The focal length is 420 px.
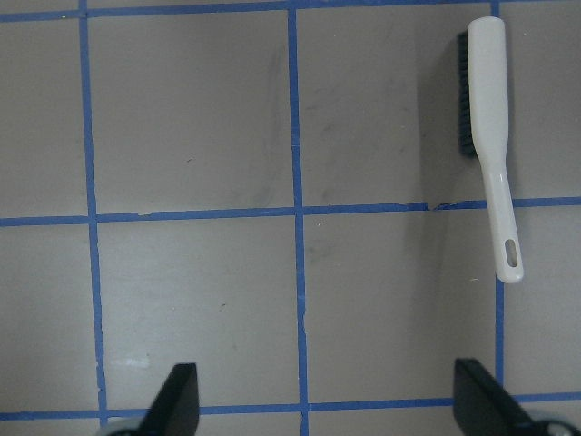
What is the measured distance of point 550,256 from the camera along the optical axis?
50.1 cm

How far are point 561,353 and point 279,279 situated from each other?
0.35 meters

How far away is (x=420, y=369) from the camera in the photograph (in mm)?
508

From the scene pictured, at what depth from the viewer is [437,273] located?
50.2 centimetres

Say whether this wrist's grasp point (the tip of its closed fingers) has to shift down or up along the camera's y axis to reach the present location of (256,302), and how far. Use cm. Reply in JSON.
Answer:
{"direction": "down", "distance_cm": 4.5}

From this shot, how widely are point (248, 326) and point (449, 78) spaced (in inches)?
14.87

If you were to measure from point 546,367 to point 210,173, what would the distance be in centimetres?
46.9

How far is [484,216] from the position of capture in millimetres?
498

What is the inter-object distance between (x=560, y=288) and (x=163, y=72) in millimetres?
537

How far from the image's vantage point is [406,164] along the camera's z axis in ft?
1.62

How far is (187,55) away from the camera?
1.598 feet

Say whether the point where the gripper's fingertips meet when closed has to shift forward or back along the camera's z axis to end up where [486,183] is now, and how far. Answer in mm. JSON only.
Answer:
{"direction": "forward", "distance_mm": 278}

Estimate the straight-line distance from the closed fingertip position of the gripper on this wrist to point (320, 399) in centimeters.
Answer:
38.7

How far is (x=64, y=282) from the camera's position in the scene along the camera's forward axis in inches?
19.77

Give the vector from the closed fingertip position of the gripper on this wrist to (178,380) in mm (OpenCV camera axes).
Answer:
(-47, -9, -29)

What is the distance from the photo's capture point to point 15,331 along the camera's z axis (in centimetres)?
50.5

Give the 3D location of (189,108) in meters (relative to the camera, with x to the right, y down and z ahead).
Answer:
(-0.125, -0.125, 0.491)

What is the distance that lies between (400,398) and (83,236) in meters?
0.43

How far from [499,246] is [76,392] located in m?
0.51

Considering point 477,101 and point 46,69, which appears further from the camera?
point 46,69

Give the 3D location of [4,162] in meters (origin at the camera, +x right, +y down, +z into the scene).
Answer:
(-0.345, -0.063, 0.493)

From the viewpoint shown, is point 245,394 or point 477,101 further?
point 245,394

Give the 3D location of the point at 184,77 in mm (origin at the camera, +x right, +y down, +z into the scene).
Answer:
(-130, -160, 489)

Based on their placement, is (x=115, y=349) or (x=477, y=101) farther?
(x=115, y=349)

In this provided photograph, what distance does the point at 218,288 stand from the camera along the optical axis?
503 millimetres
